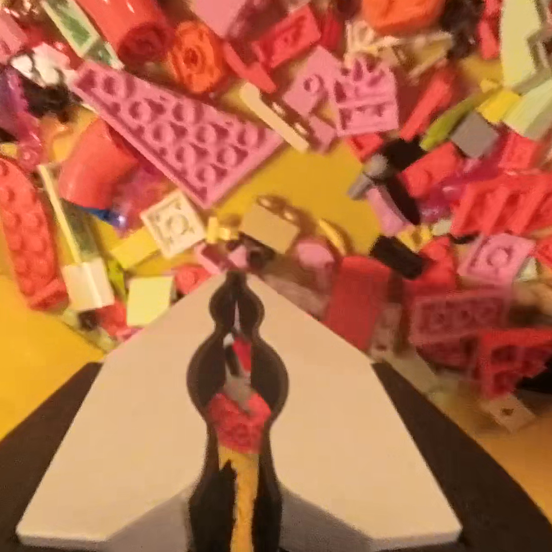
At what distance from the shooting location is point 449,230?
0.464 ft

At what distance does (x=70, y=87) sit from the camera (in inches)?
5.21

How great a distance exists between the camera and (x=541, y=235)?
14.8 cm

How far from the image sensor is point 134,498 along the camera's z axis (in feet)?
0.21
